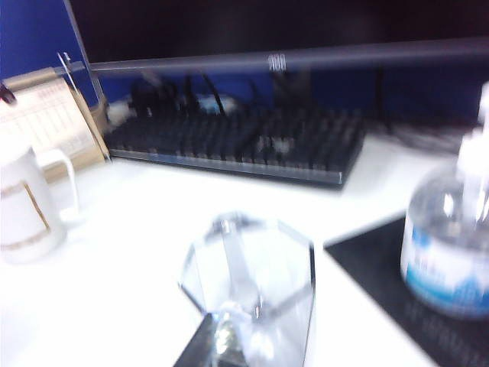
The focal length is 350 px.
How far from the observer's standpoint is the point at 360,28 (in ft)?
1.390

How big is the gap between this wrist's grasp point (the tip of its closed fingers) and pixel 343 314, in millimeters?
212

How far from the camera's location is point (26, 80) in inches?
20.02

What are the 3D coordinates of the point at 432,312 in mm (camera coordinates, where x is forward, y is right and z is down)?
(267, 140, 100)

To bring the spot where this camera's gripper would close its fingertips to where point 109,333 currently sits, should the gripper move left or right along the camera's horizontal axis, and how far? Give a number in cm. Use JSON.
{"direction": "left", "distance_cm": 10.6}

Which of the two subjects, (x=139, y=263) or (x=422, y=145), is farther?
(x=422, y=145)

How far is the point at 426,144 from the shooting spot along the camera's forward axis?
0.504m

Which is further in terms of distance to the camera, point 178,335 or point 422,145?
point 422,145

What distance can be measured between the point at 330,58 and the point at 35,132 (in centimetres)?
43.2

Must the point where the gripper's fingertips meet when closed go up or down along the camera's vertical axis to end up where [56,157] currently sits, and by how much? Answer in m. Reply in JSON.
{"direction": "up", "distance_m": 0.065}

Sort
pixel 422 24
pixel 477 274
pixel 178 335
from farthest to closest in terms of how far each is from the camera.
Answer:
pixel 422 24 → pixel 178 335 → pixel 477 274

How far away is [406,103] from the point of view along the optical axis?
564 mm

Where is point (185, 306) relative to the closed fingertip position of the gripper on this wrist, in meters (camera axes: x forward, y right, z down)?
(0.207, -0.046, 0.071)

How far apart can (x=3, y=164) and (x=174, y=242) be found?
0.178 m

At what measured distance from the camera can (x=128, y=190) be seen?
494 millimetres

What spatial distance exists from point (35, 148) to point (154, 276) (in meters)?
0.316

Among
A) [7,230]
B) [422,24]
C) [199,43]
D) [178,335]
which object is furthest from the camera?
[199,43]

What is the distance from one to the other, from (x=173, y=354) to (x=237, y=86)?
52.1 centimetres

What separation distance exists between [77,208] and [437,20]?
49.6cm

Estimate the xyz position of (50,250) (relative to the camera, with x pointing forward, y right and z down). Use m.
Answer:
(0.390, -0.221, 0.076)

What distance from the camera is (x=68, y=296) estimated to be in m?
0.332

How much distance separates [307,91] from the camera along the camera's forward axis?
563 mm

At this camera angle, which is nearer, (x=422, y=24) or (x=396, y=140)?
(x=422, y=24)

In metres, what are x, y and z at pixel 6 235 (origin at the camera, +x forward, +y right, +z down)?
(0.354, -0.246, 0.054)

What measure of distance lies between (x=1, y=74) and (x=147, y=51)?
0.351m

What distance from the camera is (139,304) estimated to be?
312 mm

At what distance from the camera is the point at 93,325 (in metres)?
0.298
